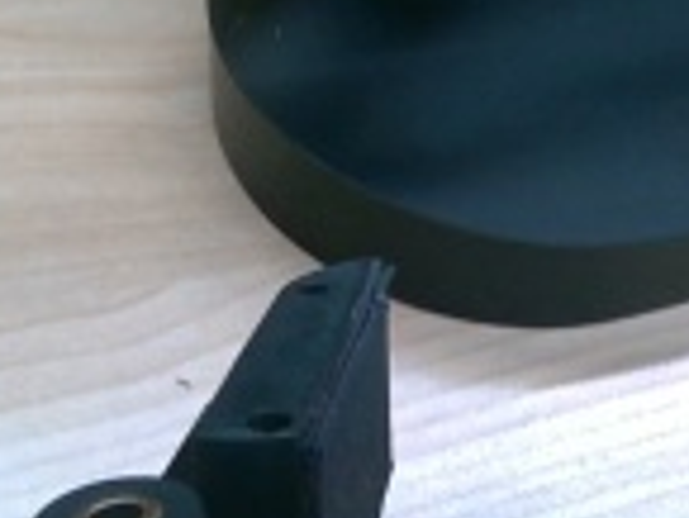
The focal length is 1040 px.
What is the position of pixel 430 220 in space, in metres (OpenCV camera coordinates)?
(0.018, -0.008, 0.210)

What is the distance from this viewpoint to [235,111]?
0.237 metres

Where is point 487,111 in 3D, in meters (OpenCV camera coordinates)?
(0.039, -0.039, 0.274)

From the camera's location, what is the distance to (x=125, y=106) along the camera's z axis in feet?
0.873

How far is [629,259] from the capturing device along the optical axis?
214 mm

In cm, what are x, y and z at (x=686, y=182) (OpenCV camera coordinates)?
(9.1, -2.0, 26.3)

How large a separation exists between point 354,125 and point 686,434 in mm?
113

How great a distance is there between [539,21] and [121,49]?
4.60 inches

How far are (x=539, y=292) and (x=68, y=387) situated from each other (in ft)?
0.322

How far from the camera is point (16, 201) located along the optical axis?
244mm

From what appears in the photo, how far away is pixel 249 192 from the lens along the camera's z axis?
0.249 metres

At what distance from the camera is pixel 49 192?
0.247 m

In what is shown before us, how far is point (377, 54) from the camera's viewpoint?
285mm

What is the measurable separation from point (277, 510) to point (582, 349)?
0.539 ft

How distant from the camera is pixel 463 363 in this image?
8.81 inches

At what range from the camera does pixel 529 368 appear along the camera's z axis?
22.4 cm
